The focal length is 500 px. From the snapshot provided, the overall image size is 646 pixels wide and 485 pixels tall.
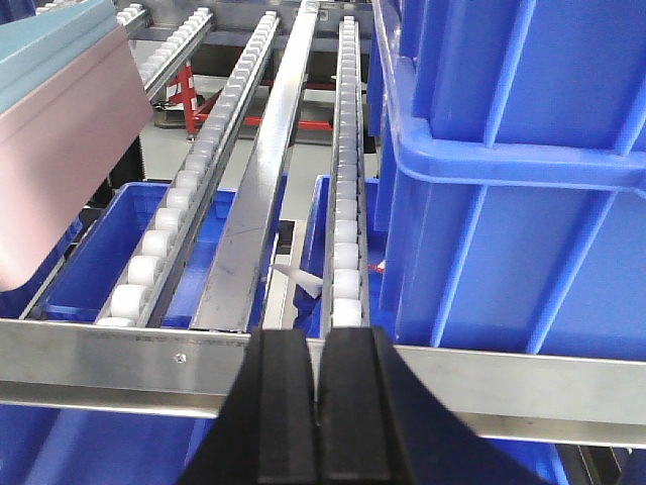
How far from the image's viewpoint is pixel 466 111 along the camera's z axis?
0.250 m

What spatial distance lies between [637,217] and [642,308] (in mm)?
74

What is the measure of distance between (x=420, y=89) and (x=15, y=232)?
1.039 feet

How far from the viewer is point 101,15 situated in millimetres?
423

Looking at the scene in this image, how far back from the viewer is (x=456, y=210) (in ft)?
0.909

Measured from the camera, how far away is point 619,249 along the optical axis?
28.9 centimetres

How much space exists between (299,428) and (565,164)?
213mm

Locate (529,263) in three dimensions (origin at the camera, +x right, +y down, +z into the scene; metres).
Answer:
(0.123, 0.022, 0.299)

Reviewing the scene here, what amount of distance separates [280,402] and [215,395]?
306mm

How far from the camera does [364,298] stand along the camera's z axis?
0.376m

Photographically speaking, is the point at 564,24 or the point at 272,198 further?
the point at 272,198

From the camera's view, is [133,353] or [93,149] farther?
[93,149]

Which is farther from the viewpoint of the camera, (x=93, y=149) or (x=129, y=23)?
(x=129, y=23)

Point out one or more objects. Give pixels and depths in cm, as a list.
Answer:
- pink box [50,182]: 41.9 cm
- steel divider [263,193]: 48.8 cm

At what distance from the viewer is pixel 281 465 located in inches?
2.74

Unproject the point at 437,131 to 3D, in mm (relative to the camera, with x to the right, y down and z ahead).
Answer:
(60, -49, 259)

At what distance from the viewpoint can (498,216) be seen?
0.908 ft

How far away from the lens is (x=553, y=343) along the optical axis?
0.344 m
